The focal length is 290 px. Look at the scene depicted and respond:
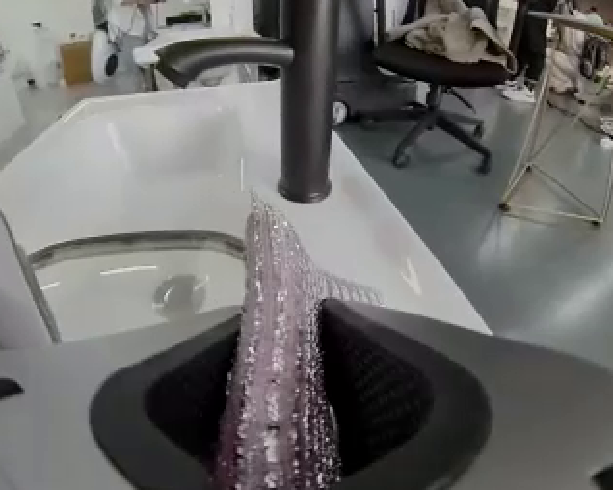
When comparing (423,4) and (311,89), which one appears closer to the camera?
(311,89)

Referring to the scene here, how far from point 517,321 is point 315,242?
0.743m

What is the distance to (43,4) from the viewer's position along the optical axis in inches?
77.67

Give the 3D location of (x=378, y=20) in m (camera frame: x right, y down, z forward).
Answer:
(0.336, -0.960, 0.996)

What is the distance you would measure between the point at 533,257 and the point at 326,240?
2.995 feet

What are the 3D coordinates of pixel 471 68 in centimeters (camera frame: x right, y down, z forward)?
(59.2, -57.5, 80.3)

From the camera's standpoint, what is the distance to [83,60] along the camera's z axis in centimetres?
225.2

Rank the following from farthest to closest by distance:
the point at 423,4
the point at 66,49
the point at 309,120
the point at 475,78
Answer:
the point at 66,49
the point at 423,4
the point at 475,78
the point at 309,120

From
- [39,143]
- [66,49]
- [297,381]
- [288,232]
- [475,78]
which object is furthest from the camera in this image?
[66,49]

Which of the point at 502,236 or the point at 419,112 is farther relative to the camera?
the point at 419,112

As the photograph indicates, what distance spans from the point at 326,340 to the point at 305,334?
0.017 m

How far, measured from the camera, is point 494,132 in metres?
1.350

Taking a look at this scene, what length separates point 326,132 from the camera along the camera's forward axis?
19.4 centimetres

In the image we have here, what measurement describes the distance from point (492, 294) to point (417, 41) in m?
1.003

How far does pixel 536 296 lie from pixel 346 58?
122.8cm

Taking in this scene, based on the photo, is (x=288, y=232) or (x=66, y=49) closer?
(x=288, y=232)

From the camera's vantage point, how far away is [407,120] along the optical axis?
1.296 metres

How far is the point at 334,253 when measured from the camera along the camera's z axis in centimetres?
19.4

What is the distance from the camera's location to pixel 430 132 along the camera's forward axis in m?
1.324

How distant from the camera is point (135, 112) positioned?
376 mm

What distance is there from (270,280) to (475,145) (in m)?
1.277

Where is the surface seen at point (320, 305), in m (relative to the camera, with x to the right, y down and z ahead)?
(0.005, 0.022, 0.107)

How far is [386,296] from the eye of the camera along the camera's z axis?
167 mm
